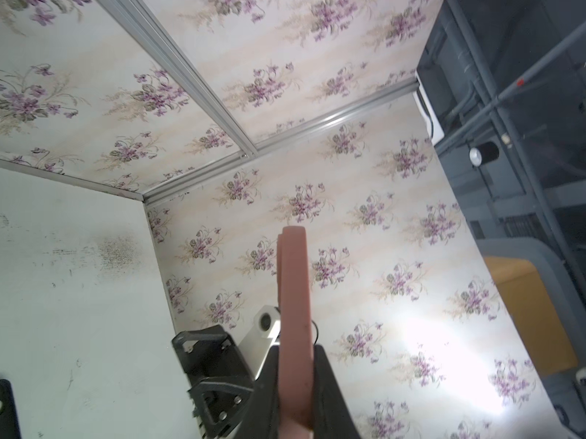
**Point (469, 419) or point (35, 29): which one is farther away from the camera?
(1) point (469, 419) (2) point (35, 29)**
(1) point (469, 419)

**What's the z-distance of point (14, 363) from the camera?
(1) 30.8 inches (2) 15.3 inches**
(2) 15.3 inches

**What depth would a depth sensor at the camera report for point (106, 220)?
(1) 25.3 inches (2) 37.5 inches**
(1) 25.3 inches

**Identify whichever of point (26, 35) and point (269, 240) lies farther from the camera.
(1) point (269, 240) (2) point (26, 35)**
(1) point (269, 240)

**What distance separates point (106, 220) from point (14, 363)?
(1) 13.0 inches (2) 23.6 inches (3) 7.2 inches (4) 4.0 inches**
(1) 13.0 inches

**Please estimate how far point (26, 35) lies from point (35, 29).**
0.7 inches

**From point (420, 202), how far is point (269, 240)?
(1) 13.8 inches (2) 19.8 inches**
(2) 19.8 inches

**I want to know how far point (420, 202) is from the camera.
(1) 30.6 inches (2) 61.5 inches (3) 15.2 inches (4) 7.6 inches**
(1) 30.6 inches

